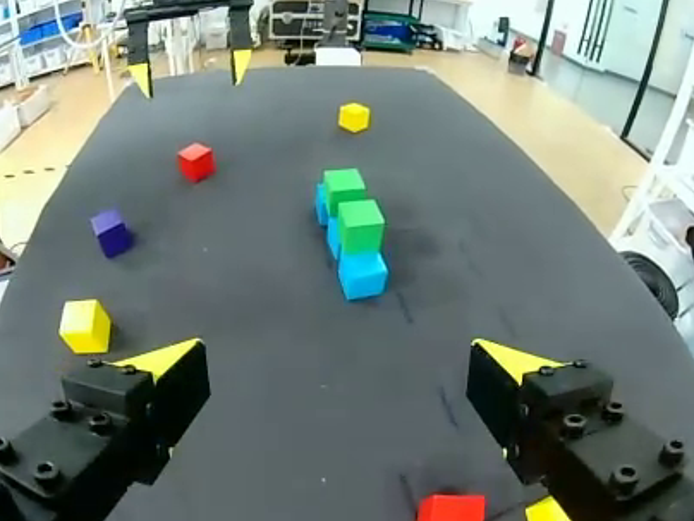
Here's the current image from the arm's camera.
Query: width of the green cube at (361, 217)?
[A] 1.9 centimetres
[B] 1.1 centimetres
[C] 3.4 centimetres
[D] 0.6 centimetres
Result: C
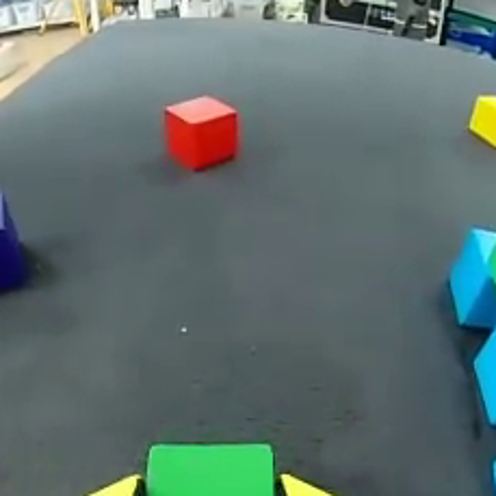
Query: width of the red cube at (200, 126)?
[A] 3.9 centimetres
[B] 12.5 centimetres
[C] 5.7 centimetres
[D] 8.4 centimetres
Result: A
